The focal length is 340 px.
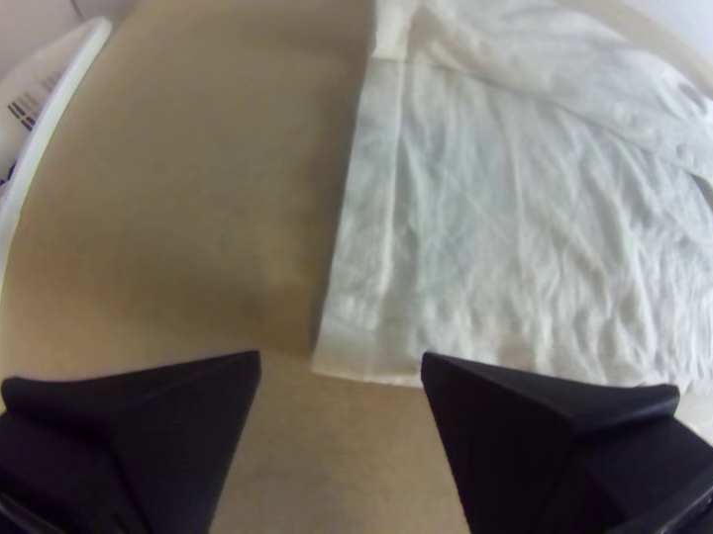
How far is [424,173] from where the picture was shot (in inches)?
5.97

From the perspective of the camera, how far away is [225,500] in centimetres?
11.4

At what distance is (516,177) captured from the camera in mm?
151

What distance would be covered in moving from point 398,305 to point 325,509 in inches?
3.61

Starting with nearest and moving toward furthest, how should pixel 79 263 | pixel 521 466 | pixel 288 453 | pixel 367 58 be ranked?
pixel 521 466 → pixel 288 453 → pixel 79 263 → pixel 367 58

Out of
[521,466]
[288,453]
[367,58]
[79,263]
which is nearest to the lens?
[521,466]

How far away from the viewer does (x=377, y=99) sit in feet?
0.54

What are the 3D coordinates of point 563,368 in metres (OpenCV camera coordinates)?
(0.093, 0.044, 0.127)

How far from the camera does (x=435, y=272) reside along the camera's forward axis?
140 mm

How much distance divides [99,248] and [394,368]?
0.531 feet

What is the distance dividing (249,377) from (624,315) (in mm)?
171

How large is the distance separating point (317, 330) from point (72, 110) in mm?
262

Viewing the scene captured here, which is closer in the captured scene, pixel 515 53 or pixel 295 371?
pixel 295 371

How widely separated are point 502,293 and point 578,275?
1.72 inches

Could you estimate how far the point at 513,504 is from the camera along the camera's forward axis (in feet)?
0.17

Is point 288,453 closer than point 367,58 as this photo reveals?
Yes

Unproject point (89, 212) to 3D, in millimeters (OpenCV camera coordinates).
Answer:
(-154, -33, 152)

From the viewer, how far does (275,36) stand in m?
0.18

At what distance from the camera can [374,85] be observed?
0.546 ft

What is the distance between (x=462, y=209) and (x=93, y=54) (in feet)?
1.09

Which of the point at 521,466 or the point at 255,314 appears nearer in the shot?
the point at 521,466

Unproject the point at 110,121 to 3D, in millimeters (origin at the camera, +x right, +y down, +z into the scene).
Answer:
(-164, -101, 171)

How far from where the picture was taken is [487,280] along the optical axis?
13.8 cm
